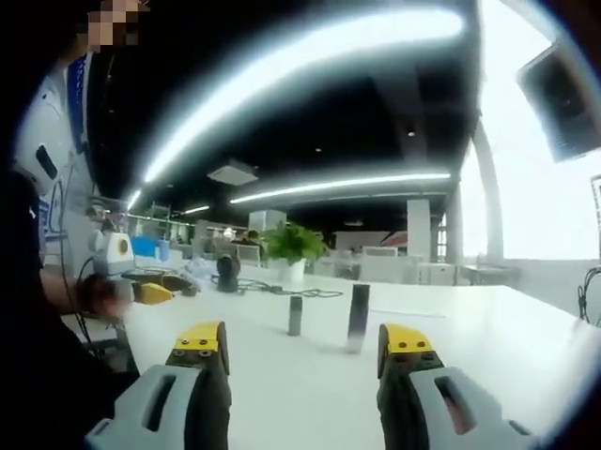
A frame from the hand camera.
3D dist the spot at pixel (315, 252) to the spot at pixel (176, 127)	307 centimetres.
3D dist the spot at pixel (330, 282) to the spot at pixel (415, 232)	404 centimetres.
3D dist the spot at pixel (300, 120) to the spot at pixel (363, 189)	252 centimetres.
more distant: the spot at pixel (363, 189) or the spot at pixel (176, 127)	The spot at pixel (363, 189).
the spot at pixel (415, 232) depth (from camera)	431 centimetres.
